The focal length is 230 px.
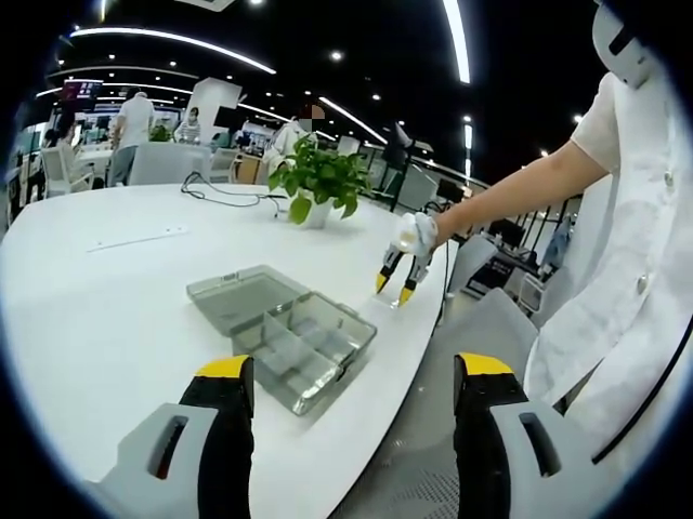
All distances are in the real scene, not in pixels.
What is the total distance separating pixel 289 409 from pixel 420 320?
33.5 cm

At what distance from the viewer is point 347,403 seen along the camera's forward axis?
228 millimetres

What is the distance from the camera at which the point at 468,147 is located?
4327mm

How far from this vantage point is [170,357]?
0.610 ft

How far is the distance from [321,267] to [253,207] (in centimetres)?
47.9

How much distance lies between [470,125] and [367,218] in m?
4.065

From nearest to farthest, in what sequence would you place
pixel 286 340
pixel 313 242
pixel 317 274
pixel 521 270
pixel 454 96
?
1. pixel 286 340
2. pixel 317 274
3. pixel 313 242
4. pixel 521 270
5. pixel 454 96

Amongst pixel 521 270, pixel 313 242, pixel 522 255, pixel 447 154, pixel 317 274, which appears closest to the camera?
pixel 317 274

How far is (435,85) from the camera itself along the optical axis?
2.888 meters

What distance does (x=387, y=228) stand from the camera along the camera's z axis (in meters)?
1.223

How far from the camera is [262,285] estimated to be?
1.153 feet

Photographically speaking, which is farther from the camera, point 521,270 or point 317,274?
point 521,270

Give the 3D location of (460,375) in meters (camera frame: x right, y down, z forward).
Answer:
(0.053, 0.056, 0.090)

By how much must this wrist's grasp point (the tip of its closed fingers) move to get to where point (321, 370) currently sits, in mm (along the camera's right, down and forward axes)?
(-36, 64, 111)

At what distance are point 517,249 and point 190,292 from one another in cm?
366.1

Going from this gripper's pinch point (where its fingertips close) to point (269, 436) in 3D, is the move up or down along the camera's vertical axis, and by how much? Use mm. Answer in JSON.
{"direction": "down", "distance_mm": 114}

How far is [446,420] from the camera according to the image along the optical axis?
18.7cm

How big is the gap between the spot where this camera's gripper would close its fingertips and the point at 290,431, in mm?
143

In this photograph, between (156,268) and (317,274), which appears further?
(317,274)

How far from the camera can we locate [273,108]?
4700mm

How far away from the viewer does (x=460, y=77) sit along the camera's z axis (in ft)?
6.311

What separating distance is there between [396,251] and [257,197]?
0.793 meters

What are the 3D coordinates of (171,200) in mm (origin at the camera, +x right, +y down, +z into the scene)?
(-647, -210, 617)

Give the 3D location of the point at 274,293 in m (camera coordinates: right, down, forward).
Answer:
(-0.120, 0.055, 0.344)

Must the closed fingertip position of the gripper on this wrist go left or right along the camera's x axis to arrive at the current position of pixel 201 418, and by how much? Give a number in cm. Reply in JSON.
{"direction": "left", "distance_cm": 5.4}

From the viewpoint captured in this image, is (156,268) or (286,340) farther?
(156,268)

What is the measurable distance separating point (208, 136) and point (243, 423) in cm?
539.5
